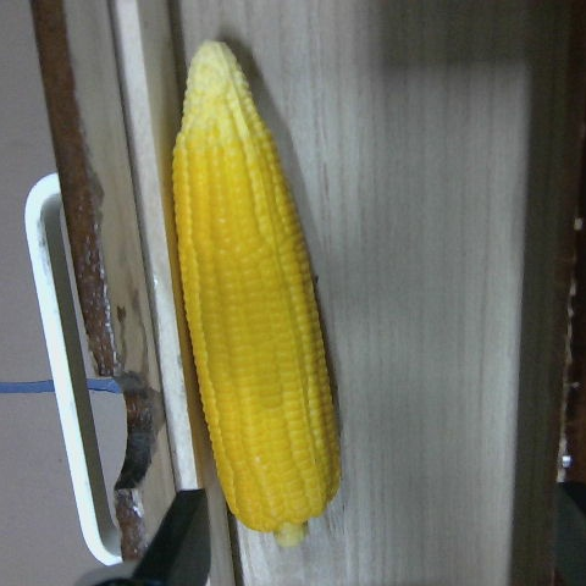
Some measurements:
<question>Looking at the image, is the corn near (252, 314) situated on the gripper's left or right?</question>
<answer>For the corn near (252, 314), it's left.</answer>
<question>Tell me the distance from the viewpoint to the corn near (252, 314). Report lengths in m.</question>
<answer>The depth is 0.173 m.</answer>
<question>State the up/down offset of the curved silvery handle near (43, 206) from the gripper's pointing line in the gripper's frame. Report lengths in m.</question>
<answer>Go 0.084 m up.</answer>
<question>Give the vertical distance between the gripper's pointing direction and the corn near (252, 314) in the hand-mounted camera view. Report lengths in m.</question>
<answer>Roughly 0.050 m up.</answer>
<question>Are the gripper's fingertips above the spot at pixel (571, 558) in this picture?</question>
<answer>Yes.</answer>
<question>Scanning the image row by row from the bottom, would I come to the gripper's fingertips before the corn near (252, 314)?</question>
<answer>Yes.</answer>
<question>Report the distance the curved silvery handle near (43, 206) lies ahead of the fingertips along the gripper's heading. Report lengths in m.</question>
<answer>Looks like 0.056 m.</answer>
